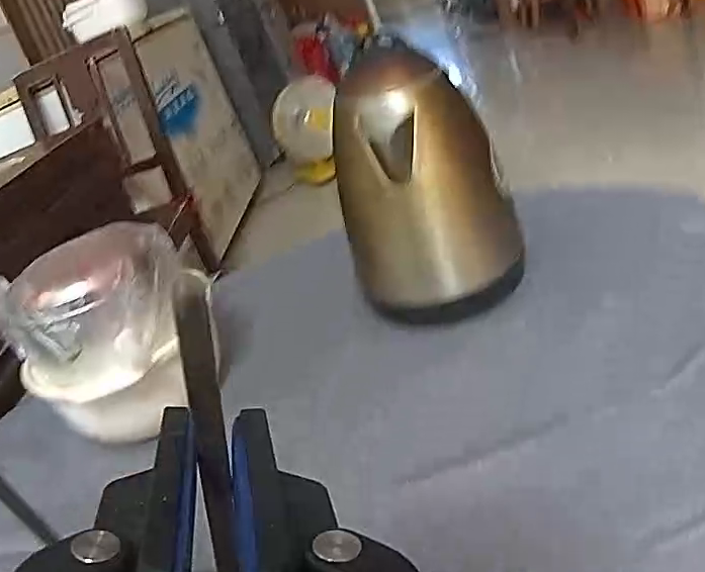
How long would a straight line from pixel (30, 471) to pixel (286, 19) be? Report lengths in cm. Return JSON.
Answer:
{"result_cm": 398.6}
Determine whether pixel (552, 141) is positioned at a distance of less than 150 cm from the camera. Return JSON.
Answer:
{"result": false}
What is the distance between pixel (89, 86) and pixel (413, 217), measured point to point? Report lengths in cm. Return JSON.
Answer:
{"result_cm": 128.1}
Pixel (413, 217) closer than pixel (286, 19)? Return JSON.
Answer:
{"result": true}
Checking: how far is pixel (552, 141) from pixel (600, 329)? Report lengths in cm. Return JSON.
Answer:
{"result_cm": 202.0}
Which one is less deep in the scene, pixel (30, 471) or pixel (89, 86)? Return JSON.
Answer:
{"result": "pixel (30, 471)"}
